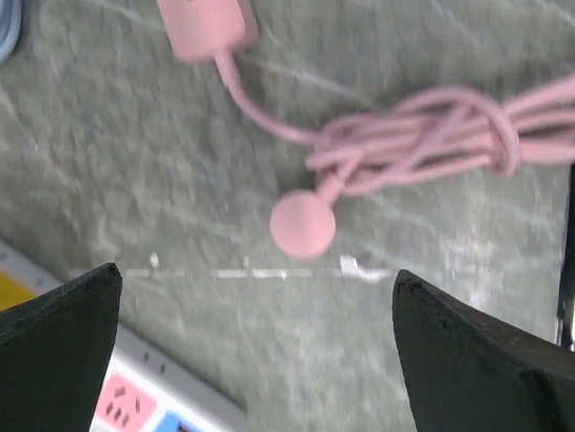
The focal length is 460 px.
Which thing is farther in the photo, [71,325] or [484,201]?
[484,201]

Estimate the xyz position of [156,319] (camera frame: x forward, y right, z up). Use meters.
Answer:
(0.304, -0.088, -0.070)

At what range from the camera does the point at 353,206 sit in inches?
11.11

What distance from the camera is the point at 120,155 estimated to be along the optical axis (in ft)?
0.94

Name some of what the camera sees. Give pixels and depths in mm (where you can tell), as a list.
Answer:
- white power strip (167, 431): 283 mm
- coiled pink cord (473, 130)

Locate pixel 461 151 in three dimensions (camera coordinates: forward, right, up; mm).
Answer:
(254, 96, 36)

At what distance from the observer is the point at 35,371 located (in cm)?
9.3

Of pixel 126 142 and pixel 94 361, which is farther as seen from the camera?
pixel 126 142

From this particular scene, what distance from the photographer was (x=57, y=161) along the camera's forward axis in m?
0.29

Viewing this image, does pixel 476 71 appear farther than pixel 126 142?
No

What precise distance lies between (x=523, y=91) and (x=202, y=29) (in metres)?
0.18

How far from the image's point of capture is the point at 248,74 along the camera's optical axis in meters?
0.27

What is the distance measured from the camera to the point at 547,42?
259 millimetres

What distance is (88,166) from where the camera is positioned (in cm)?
28.9

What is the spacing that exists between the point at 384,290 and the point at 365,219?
0.05 meters

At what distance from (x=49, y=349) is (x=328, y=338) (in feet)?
0.72

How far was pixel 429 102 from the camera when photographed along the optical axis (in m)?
0.24

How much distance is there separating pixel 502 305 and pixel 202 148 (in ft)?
0.69
